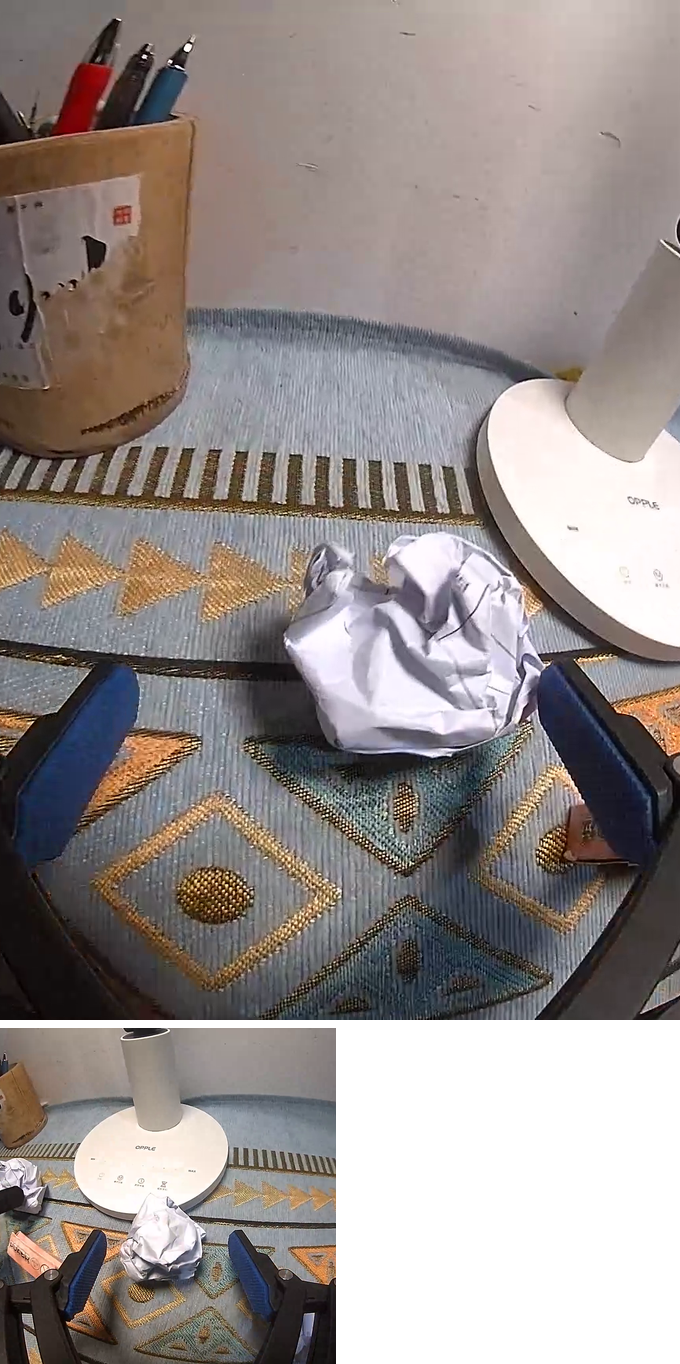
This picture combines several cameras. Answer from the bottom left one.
1. From this photo, how wide is the paper ball at pixel x=163, y=1238?
4.6 cm
